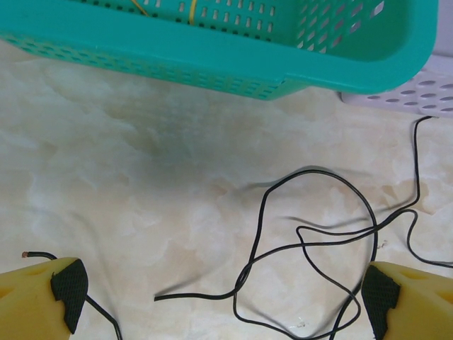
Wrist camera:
* **pre-approach end effector alignment for the teal basket seen at (257, 49):** Right by 12 mm; up by 68 mm.
* **forward distance from the fingertips along the gripper's axis to the teal basket seen at (257, 49):** 45 mm.
